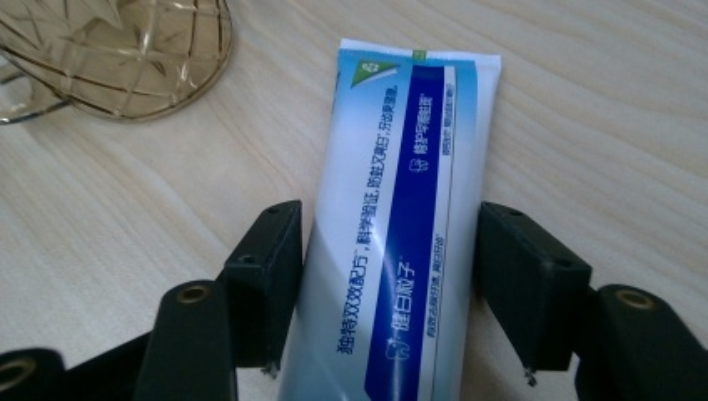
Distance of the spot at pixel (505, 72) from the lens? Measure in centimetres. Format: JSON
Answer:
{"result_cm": 13.5}
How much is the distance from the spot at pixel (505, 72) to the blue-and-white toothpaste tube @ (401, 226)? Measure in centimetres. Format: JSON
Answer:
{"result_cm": 8.0}
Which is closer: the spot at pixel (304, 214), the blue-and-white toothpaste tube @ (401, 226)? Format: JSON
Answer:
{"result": "blue-and-white toothpaste tube @ (401, 226)"}
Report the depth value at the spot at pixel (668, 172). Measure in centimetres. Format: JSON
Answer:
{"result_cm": 11.8}
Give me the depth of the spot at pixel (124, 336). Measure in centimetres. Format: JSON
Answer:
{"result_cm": 10.8}
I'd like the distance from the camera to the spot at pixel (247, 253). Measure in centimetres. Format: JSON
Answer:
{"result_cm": 7.0}
